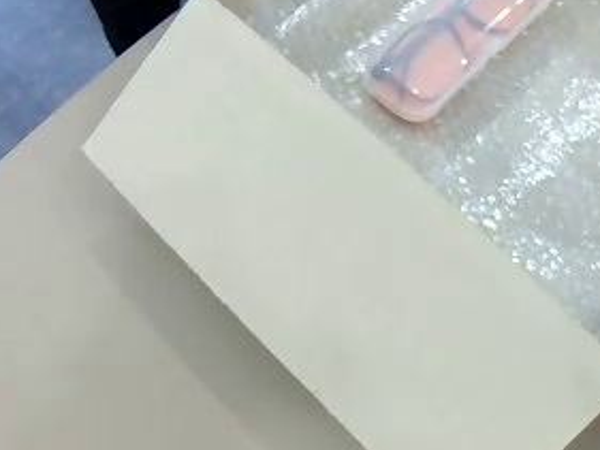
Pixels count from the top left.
Relative to the camera, the spot at (161,120) is deeper than the spot at (581,389) by 104mm.
The camera is separated from the spot at (449,75) by 515mm.
By my estimate, the spot at (71,333) is 500mm from the camera.
